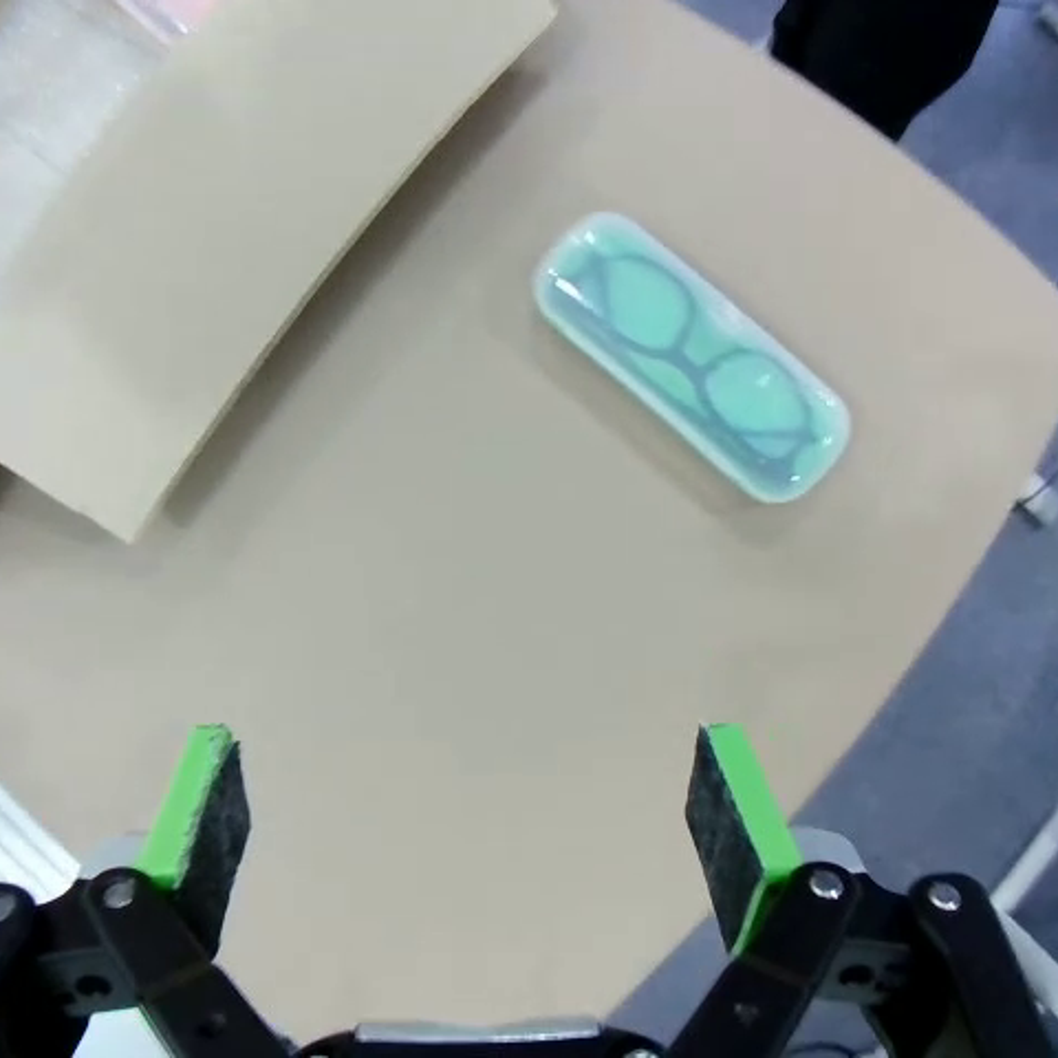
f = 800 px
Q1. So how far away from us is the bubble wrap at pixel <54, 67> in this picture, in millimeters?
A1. Around 375 millimeters

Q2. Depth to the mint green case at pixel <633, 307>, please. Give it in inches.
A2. Around 13.8 inches

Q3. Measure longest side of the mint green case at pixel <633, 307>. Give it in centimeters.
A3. Around 16.2 centimeters

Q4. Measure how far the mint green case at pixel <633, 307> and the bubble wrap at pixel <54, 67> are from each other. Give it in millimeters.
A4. Around 397 millimeters

